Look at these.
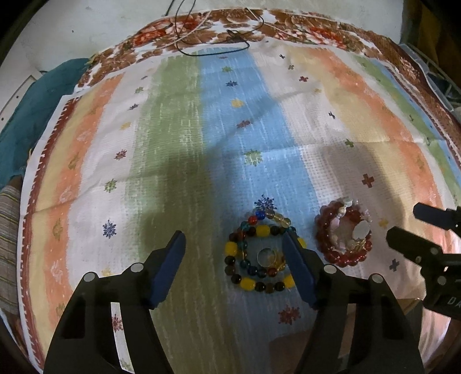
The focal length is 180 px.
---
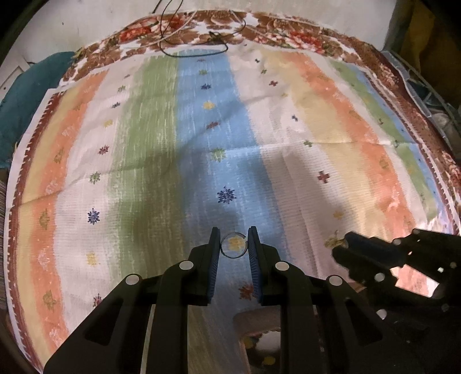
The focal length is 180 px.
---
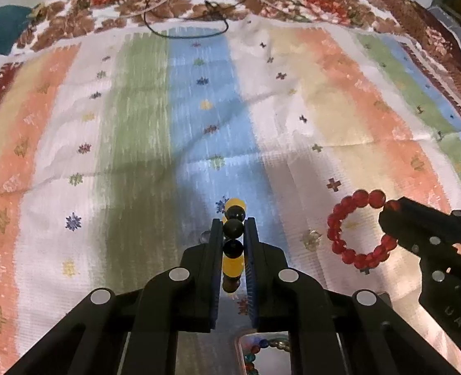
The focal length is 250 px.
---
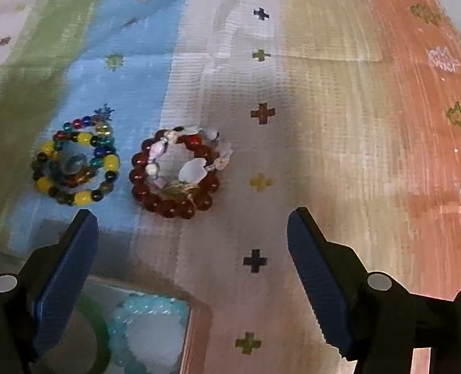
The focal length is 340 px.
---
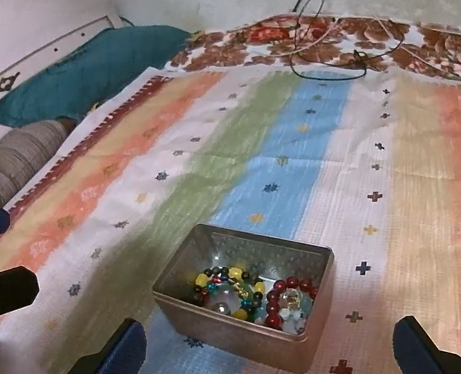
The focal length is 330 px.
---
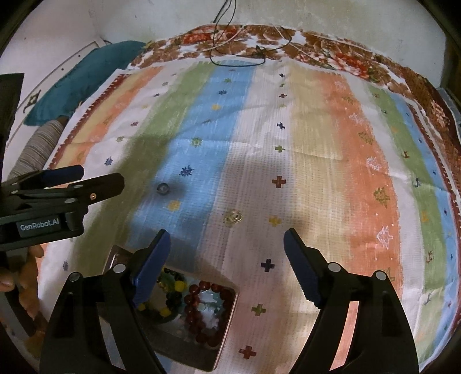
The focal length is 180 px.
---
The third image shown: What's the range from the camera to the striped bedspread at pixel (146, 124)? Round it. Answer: Its depth is about 34 cm.
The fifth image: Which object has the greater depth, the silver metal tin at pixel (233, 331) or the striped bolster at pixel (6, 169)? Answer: Probably the striped bolster.
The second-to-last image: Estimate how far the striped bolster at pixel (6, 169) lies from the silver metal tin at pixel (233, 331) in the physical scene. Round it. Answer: Close to 68 cm.
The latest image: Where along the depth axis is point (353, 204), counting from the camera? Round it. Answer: Its depth is about 21 cm.
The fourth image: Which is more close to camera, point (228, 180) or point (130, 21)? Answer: Point (228, 180) is closer to the camera.
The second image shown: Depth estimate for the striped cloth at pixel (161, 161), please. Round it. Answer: It's roughly 23 cm from the lens.
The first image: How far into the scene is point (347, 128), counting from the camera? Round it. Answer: I'd say 22 cm.
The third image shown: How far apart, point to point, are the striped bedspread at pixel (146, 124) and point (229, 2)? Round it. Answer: I'd say 48 cm.
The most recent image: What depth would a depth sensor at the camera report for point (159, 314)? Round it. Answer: 16 cm.
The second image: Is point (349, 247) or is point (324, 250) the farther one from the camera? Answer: That would be point (324, 250).
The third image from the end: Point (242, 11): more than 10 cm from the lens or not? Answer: yes
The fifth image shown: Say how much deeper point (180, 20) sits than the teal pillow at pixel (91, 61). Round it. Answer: 26 cm farther.
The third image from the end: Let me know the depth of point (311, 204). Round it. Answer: Approximately 23 cm.
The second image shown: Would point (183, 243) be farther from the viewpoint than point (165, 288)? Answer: yes
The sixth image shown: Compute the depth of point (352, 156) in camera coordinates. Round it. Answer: Somewhere near 25 cm.
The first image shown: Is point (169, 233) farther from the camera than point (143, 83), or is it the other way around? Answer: It's point (143, 83).
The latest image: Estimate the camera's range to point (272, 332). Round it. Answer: 15 cm or so.
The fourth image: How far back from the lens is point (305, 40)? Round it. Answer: About 29 cm.
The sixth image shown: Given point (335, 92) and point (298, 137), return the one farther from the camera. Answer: point (335, 92)
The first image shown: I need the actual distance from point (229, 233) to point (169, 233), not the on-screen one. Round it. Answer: It comes to 6 cm.
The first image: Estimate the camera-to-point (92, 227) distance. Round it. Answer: I'd estimate 17 cm.
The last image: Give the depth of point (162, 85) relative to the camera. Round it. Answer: Somewhere near 43 cm.
